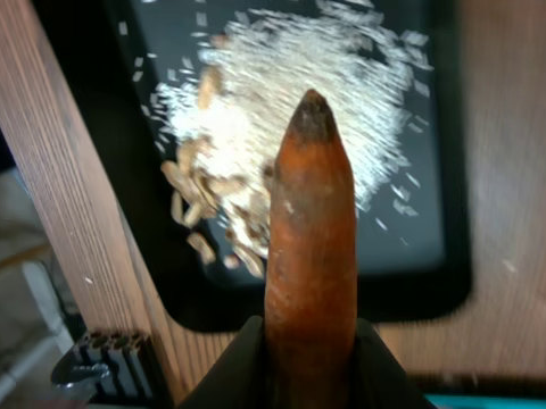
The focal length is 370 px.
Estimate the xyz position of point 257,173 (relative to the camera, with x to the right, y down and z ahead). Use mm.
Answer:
(-8, -18, 221)

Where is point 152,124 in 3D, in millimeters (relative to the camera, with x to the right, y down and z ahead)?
(-72, -49, 232)

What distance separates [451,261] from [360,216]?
6.4cm

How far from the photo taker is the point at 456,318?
0.786 feet

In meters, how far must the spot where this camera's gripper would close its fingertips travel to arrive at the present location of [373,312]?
0.136

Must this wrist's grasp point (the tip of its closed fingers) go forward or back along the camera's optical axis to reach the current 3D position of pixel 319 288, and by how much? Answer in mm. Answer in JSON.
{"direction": "back", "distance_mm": 17}

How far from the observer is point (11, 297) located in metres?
1.371

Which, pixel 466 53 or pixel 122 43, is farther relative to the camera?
pixel 122 43

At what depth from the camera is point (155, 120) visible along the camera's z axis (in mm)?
231

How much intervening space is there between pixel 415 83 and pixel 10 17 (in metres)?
0.236

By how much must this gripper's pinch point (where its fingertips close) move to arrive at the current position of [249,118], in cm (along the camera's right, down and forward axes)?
(-2.1, -8.3, 11.7)

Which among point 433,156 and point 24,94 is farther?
point 24,94

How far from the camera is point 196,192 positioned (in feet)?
0.779

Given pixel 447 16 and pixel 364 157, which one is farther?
pixel 364 157

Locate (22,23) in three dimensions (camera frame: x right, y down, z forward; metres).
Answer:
(-0.147, -0.107, 0.231)

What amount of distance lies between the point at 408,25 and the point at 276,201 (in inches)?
5.68

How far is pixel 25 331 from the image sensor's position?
1428 mm

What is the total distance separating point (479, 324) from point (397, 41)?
0.190 m

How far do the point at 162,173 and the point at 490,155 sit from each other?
0.196 meters

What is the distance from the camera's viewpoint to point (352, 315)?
0.265 ft

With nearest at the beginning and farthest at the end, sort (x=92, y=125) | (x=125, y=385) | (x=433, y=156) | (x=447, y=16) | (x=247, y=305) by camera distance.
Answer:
1. (x=447, y=16)
2. (x=433, y=156)
3. (x=92, y=125)
4. (x=247, y=305)
5. (x=125, y=385)

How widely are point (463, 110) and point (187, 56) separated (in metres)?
0.154

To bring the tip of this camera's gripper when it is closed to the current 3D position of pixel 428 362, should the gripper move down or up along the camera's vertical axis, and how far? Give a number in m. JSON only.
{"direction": "down", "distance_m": 0.083}

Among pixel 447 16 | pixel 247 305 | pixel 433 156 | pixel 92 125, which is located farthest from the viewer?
pixel 247 305

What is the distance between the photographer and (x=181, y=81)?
21.7cm

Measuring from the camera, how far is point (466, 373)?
0.256m

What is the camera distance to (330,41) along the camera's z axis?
7.28 inches
